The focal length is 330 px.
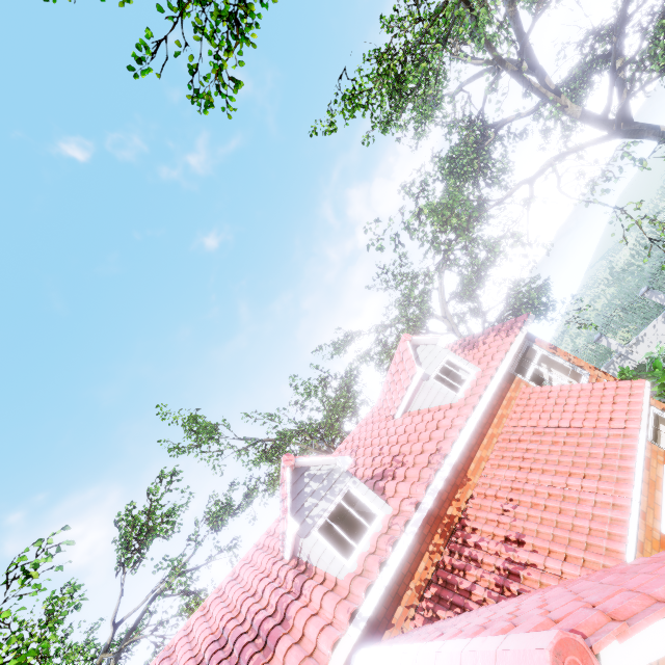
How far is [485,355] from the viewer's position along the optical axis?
41.1 ft

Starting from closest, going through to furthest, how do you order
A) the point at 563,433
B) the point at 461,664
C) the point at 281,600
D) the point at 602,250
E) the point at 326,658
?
the point at 461,664 → the point at 326,658 → the point at 281,600 → the point at 563,433 → the point at 602,250

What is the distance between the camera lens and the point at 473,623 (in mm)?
3777

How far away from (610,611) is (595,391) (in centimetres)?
933

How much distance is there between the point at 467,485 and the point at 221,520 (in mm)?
18287

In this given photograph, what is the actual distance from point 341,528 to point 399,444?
21.5 ft

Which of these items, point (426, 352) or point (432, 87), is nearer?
point (426, 352)

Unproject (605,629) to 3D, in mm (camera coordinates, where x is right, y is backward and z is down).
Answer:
(1591, -1939, 1730)

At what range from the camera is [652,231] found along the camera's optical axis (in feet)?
96.4

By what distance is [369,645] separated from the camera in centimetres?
640

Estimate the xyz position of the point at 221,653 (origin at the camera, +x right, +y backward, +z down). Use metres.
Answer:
(-2.53, -7.61, 7.34)

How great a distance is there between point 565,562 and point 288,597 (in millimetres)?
5869

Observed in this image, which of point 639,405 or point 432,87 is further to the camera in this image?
point 432,87

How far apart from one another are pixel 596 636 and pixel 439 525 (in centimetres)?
688

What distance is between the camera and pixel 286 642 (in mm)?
6547

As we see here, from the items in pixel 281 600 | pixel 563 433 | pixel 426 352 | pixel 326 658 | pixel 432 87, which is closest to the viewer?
pixel 326 658

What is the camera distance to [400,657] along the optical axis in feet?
12.5

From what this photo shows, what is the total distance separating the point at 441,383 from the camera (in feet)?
36.3

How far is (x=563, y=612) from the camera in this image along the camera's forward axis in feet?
8.32

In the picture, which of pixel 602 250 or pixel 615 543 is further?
pixel 602 250

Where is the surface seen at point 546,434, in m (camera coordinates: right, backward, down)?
(5.87, -9.14, 2.81)

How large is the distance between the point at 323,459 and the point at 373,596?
9.65ft

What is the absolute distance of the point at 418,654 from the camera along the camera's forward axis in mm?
3352
